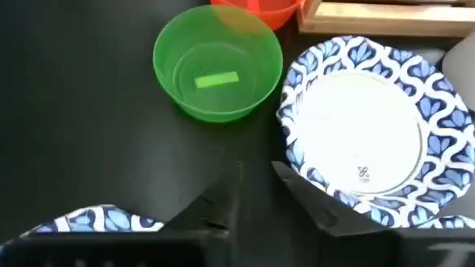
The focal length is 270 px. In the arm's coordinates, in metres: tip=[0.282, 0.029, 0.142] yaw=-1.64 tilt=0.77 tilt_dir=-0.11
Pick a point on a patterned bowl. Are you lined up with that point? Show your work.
Patterned bowl: pixel (373, 115)
Going straight down, the gripper lands at: (242, 216)
Error right in the image ≈ 0.137 m
Error up in the image ≈ 0.101 m
Image right, in the arm's axes = (cos(yaw), sin(yaw)) = (cos(-1.64), sin(-1.64)) = (-0.069, -0.998)
Image up, in the arm's axes = (-sin(yaw), cos(yaw)) = (0.998, -0.069)
Move = error right × image right + error up × image up = 0.137 × (-0.069, -0.998) + 0.101 × (0.998, -0.069) = (0.091, -0.144) m
Target = tip + move = (0.282, 0.029) + (0.091, -0.144) = (0.373, -0.115) m
Distance to move = √(0.091² + (-0.144)²) = 0.170 m
Lined up (within 0.02 m)? 0.170 ≥ 0.02, so no
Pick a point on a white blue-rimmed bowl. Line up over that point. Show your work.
White blue-rimmed bowl: pixel (402, 206)
Going straight down, the gripper lands at: (242, 216)
Error right in the image ≈ 0.133 m
Error up in the image ≈ 0.005 m
Image right, in the arm's axes = (cos(yaw), sin(yaw)) = (cos(-1.64), sin(-1.64)) = (-0.069, -0.998)
Image up, in the arm's axes = (-sin(yaw), cos(yaw)) = (0.998, -0.069)
Move = error right × image right + error up × image up = 0.133 × (-0.069, -0.998) + 0.005 × (0.998, -0.069) = (-0.004, -0.133) m
Target = tip + move = (0.282, 0.029) + (-0.004, -0.133) = (0.278, -0.104) m
Distance to move = √((-0.004)² + (-0.133)²) = 0.133 m
Lined up before moving (within 0.02 m)? 0.133 ≥ 0.02, so no
